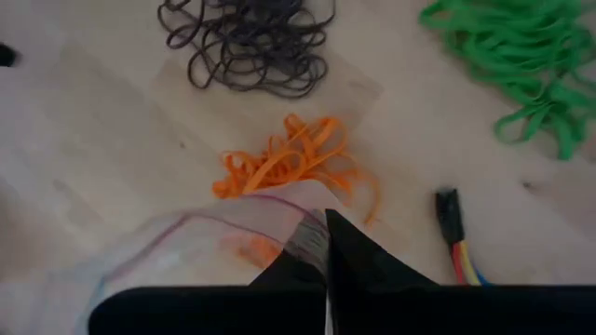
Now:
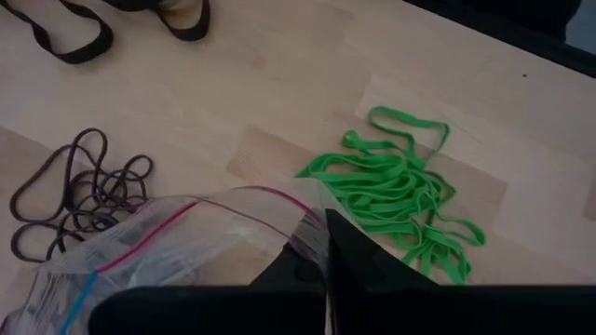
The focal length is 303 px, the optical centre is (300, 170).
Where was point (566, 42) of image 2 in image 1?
out of view
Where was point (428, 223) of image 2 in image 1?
[556, 81]
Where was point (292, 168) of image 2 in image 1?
[420, 2]
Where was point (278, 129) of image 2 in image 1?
out of view
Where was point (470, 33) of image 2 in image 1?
out of view
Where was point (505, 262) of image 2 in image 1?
out of view
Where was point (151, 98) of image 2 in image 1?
out of view
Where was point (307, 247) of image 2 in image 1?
on the gripper
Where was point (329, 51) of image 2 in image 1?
out of view
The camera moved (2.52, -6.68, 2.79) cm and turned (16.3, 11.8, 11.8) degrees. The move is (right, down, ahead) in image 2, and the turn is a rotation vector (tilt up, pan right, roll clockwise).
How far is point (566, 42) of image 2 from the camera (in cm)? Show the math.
Match in image 1: out of view, so can't triangulate
Depth: about 25.7 cm
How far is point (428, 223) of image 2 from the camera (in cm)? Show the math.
Match in image 1: (556, 81)
Lens distortion: small
With the camera's turn undone = (556, 81) rotated by (-16.3, -11.8, -11.8) degrees = (443, 139)
Shift in y = 139 - 223 = -84 px
Pixels from centre = 139 - 170 = -31 px
Depth = (focal length * move down - pixels from centre * move ahead) / shift = (303 * (-6.68) - (-31) * 2.79) / (-84) = (-2024.04 - (-86.49)) / (-84) = -1937.55 / (-84) = 23.1 cm
